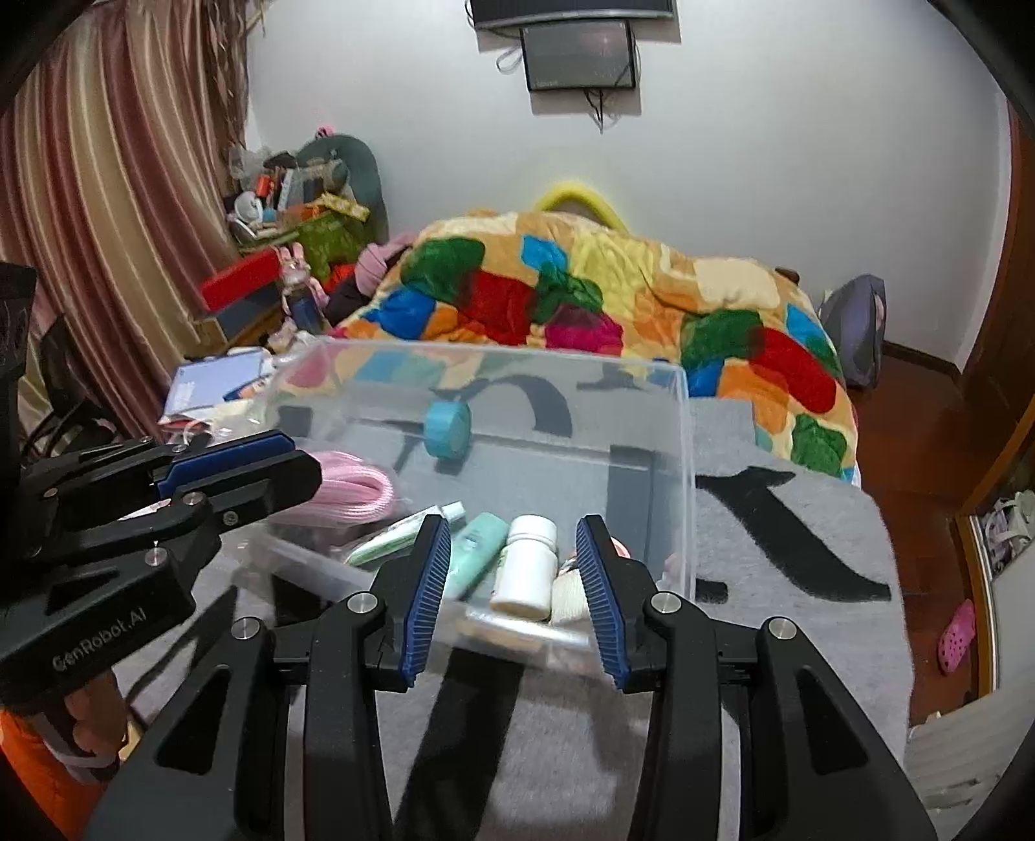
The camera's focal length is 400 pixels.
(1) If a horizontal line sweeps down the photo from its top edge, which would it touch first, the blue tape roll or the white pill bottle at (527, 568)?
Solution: the blue tape roll
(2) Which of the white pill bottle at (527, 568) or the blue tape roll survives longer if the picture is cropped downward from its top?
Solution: the white pill bottle
